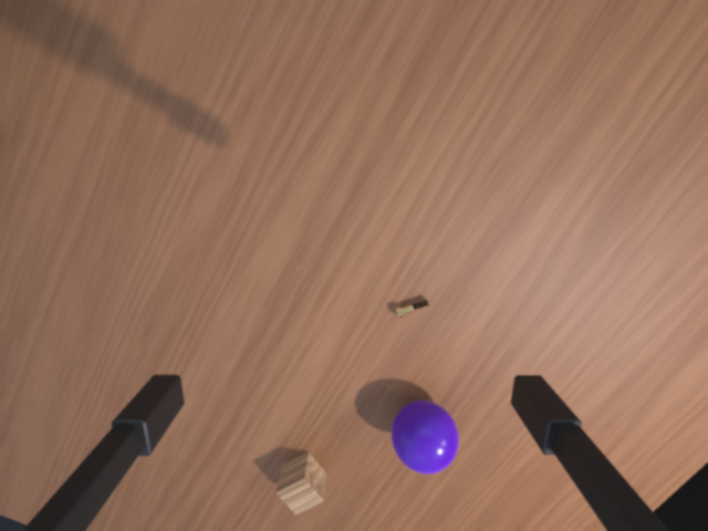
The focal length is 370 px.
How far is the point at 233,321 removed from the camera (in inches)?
11.47

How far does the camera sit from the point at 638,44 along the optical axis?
232 mm

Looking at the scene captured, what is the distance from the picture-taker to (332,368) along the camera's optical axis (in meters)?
0.304

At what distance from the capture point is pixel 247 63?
237 mm

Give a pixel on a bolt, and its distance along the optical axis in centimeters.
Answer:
[409, 308], 27.9 centimeters

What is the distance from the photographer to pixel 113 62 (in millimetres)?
237

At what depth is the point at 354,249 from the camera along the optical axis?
0.273 meters

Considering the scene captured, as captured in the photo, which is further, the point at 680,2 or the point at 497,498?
the point at 497,498

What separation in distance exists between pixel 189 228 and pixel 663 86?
1.102ft

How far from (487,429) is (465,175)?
0.723 feet

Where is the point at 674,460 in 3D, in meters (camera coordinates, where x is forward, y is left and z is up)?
(0.331, -0.289, -0.176)

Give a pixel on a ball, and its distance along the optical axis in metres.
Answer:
(425, 437), 0.267 metres

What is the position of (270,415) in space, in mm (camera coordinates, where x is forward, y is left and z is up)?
(318, 72, -130)

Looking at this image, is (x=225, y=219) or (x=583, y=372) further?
(x=583, y=372)

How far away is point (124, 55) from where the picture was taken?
236 mm

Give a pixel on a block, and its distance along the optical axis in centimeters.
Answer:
(301,483), 30.3 centimeters

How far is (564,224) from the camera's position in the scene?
0.875 feet

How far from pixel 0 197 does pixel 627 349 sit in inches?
19.31

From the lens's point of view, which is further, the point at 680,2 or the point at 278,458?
the point at 278,458

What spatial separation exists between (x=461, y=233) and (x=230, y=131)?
17.8 cm
